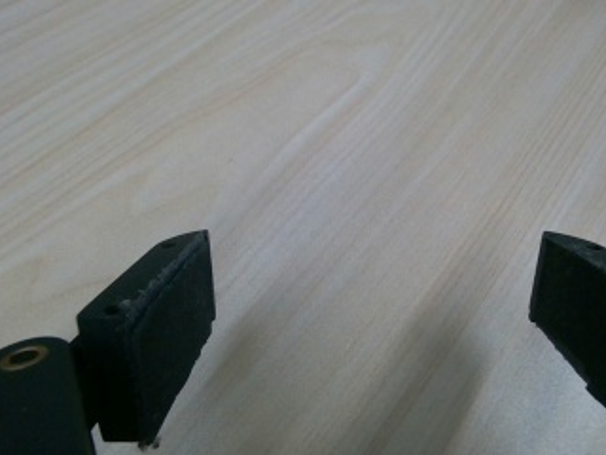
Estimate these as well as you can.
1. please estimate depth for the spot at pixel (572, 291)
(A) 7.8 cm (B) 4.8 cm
A
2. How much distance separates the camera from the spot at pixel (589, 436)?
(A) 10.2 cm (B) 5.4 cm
A
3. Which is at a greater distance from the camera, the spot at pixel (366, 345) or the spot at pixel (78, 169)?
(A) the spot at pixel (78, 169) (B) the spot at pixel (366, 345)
A
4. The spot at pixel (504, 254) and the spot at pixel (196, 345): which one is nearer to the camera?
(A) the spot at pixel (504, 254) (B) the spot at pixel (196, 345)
B
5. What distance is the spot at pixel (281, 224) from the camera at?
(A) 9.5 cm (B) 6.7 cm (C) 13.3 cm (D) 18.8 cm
C
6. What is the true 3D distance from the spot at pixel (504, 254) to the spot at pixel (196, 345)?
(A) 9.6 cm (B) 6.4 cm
A
